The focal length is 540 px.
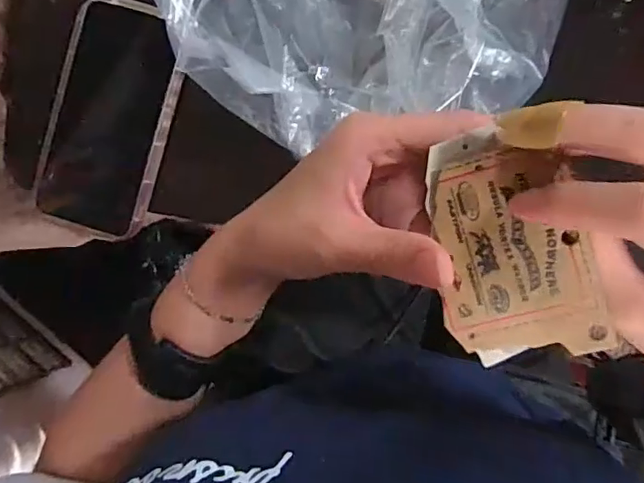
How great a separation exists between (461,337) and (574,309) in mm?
41

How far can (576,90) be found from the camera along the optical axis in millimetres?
363

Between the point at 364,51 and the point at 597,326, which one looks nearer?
the point at 597,326

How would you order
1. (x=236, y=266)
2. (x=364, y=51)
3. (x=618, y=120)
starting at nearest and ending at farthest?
(x=618, y=120) < (x=236, y=266) < (x=364, y=51)

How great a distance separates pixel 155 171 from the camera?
0.376 meters

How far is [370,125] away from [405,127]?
1.4cm

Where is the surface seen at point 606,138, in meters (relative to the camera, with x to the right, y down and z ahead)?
(0.085, -0.031, 0.154)

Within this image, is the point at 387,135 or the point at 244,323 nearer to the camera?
the point at 387,135

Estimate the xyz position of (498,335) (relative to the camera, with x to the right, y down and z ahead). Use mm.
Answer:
(65, 34, 196)

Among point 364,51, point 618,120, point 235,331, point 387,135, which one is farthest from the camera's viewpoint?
point 364,51

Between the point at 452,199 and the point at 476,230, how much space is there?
0.56 inches

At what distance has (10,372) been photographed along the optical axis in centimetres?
73.9

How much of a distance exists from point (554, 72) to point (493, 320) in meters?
0.253

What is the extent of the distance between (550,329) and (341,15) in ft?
0.824

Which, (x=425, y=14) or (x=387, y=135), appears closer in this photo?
(x=387, y=135)

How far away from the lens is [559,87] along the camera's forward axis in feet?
1.214

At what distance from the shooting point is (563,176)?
0.577 ft

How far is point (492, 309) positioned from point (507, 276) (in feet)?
0.045

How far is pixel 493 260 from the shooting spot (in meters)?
0.189

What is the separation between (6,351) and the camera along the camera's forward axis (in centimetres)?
74.9

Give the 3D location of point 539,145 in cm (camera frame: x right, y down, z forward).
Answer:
(6.9, -3.0, 16.4)

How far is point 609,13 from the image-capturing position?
34.2cm

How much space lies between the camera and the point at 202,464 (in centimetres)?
23.4
